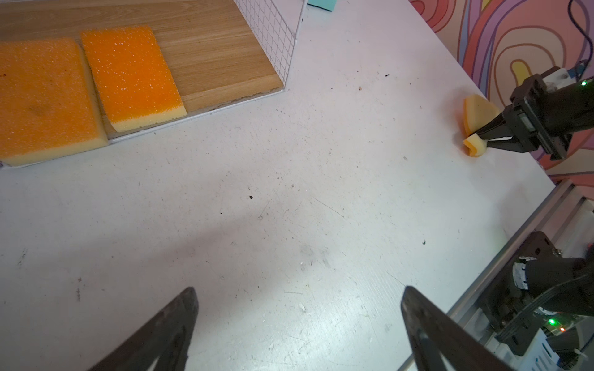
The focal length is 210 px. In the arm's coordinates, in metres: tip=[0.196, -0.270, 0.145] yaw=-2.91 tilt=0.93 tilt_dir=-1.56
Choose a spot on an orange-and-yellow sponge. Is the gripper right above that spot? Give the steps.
Orange-and-yellow sponge: at (139, 94)
Spot straight below the gripper: (258, 291)
Error right in the picture ≈ -0.143 m
Error up in the picture ≈ 0.178 m
Picture right, in the arm's axes = (cos(yaw), sin(yaw)) = (cos(-2.91), sin(-2.91)) = (-0.973, -0.230)
Picture up, in the arm's axes = (-sin(yaw), cos(yaw)) = (0.230, -0.973)
Move = error right × picture right + error up × picture up = -0.143 × (-0.973, -0.230) + 0.178 × (0.230, -0.973) = (0.180, -0.140) m
Goal = tip + move = (0.196, -0.270) + (0.180, -0.140) = (0.376, -0.410) m
Distance to move = √(0.180² + (-0.140)²) = 0.228 m
Lined up (within 0.02 m)? 0.228 ≥ 0.02, so no
